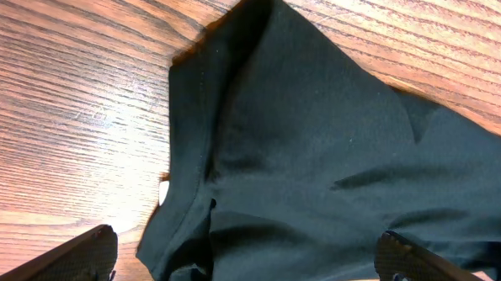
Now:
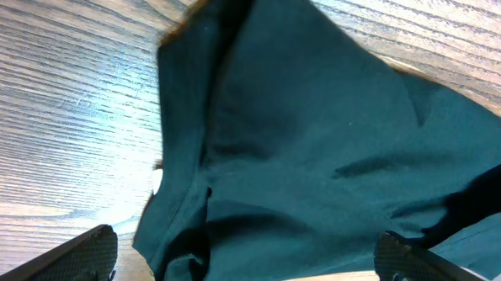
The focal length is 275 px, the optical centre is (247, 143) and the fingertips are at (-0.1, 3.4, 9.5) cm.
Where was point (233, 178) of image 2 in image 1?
[237, 190]
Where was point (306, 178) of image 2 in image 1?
[306, 190]
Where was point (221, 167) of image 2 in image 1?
[227, 180]
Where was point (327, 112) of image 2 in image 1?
[329, 128]
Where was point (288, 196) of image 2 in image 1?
[289, 207]
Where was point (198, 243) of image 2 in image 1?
[201, 253]
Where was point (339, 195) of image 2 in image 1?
[338, 206]
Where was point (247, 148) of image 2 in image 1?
[253, 163]
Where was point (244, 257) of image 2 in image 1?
[246, 268]
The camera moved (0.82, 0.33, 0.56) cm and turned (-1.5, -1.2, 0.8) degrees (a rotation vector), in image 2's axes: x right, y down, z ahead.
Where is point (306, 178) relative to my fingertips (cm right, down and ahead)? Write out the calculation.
In image 1: (306, 190)
Lens distortion: small
Without the rotation = (306, 190) rotated by (1.5, 1.2, -0.8) degrees = (312, 182)
Shift in x = 312 - 306 = 6 px, too small to triangulate
Depth by eye ≈ 18.5 cm
Right of the camera = (x - centre x) · depth / focal length = (306 - 247) · 18.5 / 275 = 4.0 cm
Down from the camera = (y - centre y) · depth / focal length = (178 - 143) · 18.5 / 275 = 2.4 cm
From the fingertips = (right, down, depth) - fingertips = (4.0, 2.4, 18.5) - (-0.1, 3.4, 9.5) = (4.1, -1.0, 9.0) cm
Would closing now pinch that exact spot? no
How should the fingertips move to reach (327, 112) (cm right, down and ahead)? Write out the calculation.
In image 1: (329, 128)
Lens distortion: small
Without the rotation = (329, 128) rotated by (1.5, 1.2, -0.8) degrees = (335, 119)
Shift in x = 335 - 327 = 8 px, too small to triangulate
Depth by eye ≈ 14.9 cm
Right of the camera = (x - centre x) · depth / focal length = (327 - 247) · 14.9 / 275 = 4.3 cm
Down from the camera = (y - centre y) · depth / focal length = (112 - 143) · 14.9 / 275 = -1.7 cm
From the fingertips = (right, down, depth) - fingertips = (4.3, -1.7, 14.9) - (-0.1, 3.4, 9.5) = (4.4, -5.1, 5.4) cm
Would closing now pinch that exact spot? no
